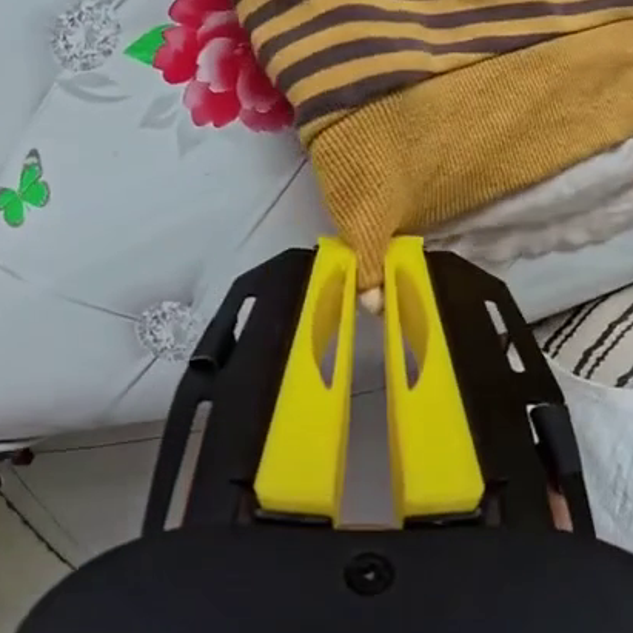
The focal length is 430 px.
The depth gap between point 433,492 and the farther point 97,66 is 7.7 centimeters.
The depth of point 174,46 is 14.2 centimeters.
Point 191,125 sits 15.3 centimeters from the camera.
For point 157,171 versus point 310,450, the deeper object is point 157,171.
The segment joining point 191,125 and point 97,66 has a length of 4.8 centimeters.
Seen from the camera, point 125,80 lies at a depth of 14.6 centimeters.
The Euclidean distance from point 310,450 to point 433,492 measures 2.1 centimeters.
